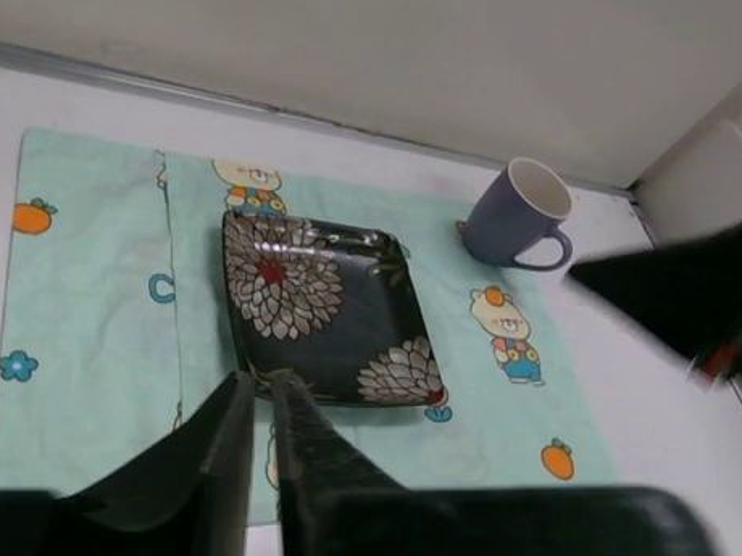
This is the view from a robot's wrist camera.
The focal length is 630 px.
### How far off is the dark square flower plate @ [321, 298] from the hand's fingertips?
Approximately 43.3 cm.

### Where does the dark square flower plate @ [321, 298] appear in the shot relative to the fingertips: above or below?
Above.

